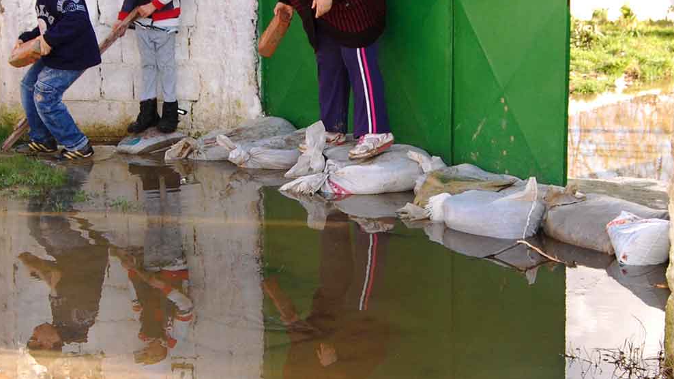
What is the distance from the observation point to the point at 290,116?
30.2 ft

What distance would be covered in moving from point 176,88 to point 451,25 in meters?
2.44

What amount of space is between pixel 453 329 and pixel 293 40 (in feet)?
12.7

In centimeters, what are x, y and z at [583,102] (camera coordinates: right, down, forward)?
(215, -76, 1083)

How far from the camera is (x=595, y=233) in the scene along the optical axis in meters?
6.66

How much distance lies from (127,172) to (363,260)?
252 cm

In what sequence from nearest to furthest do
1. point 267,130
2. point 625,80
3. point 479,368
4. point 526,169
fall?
1. point 479,368
2. point 526,169
3. point 267,130
4. point 625,80

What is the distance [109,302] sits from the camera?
5.97m

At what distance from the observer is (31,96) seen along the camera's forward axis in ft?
28.6

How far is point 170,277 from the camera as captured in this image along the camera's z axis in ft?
20.7

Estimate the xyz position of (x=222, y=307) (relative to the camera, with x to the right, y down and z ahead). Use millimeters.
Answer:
(-544, 555, 5901)

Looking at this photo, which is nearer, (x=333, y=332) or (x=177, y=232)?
(x=333, y=332)

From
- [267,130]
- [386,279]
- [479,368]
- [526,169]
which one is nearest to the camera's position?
[479,368]

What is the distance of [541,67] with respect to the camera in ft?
23.8

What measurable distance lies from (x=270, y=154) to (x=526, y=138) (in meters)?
1.97

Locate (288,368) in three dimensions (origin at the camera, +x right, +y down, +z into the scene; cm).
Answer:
(-20, 74, 517)

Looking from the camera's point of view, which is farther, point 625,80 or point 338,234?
point 625,80

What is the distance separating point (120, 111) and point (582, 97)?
4156 mm

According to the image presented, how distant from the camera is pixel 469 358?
527cm

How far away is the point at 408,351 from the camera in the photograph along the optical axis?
5.35 m

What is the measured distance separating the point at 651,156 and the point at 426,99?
1812mm

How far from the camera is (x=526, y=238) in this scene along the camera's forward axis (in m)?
6.91

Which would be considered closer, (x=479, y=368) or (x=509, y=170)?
(x=479, y=368)
